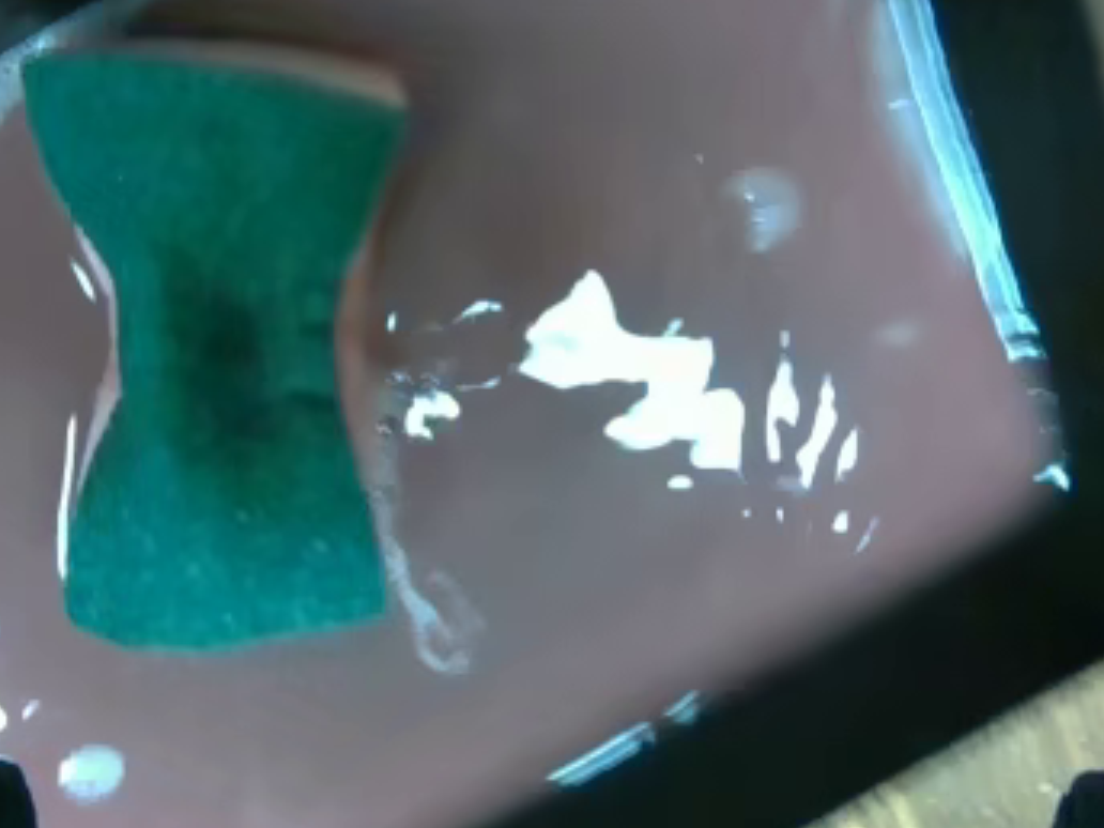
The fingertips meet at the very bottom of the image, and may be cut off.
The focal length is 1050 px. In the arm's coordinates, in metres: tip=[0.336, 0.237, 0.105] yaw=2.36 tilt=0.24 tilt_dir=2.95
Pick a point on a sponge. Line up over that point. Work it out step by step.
Sponge: pixel (213, 158)
Spot straight below the gripper: (425, 456)
Offset right in the picture ≈ -0.031 m
Offset up in the picture ≈ 0.054 m
Picture right, in the arm's axes = (cos(yaw), sin(yaw)) = (cos(2.36), sin(2.36)) = (-0.710, 0.704)
Picture up, in the arm's axes = (-sin(yaw), cos(yaw)) = (-0.704, -0.710)
Move = offset right × picture right + offset up × picture up = -0.031 × (-0.710, 0.704) + 0.054 × (-0.704, -0.710) = (-0.016, -0.060) m
Target = tip + move = (0.336, 0.237) + (-0.016, -0.060) = (0.320, 0.177) m
Length of the move = √((-0.016)² + (-0.060)²) = 0.062 m
Already lined up (within 0.02 m)? 0.062 ≥ 0.02, so no
